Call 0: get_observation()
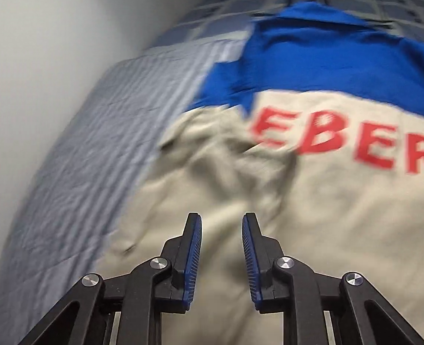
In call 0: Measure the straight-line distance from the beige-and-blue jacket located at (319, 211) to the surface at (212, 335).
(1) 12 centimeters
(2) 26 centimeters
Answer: (1) 12 centimeters
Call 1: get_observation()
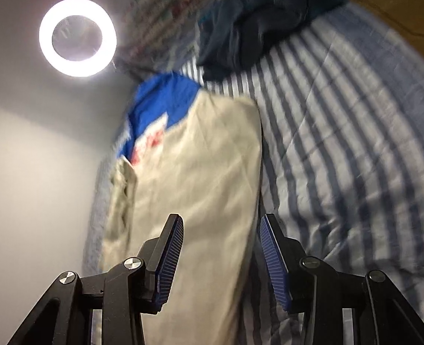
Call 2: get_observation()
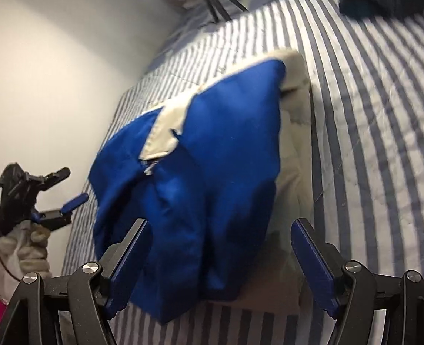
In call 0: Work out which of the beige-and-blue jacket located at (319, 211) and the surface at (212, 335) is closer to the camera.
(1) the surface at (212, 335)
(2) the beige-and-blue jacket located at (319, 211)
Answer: (1) the surface at (212, 335)
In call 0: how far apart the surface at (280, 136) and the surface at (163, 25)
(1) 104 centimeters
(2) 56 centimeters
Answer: (2) 56 centimeters
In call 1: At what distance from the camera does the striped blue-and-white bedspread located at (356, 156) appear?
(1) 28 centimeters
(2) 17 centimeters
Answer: (2) 17 centimeters
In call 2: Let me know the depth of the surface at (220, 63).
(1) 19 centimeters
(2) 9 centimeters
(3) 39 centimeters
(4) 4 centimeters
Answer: (3) 39 centimeters
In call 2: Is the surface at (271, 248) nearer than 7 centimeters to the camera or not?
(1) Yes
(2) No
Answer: (2) No
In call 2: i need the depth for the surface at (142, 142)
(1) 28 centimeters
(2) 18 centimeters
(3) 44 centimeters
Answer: (1) 28 centimeters
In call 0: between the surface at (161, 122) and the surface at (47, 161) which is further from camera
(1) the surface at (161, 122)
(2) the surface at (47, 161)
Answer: (2) the surface at (47, 161)
